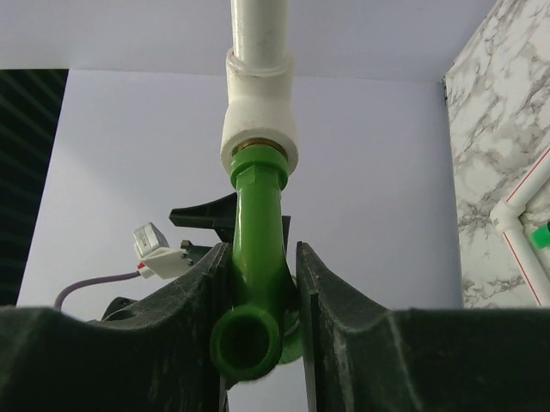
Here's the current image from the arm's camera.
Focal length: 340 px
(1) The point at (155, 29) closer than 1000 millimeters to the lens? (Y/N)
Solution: Y
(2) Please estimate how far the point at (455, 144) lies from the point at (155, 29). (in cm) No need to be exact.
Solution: ~68 centimeters
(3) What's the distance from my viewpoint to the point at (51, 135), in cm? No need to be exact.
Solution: ~250 centimeters
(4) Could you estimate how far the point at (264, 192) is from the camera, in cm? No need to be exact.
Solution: ~14 centimeters
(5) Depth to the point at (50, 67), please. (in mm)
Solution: ~837 millimeters
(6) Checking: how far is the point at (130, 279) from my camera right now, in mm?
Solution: ~702 millimeters
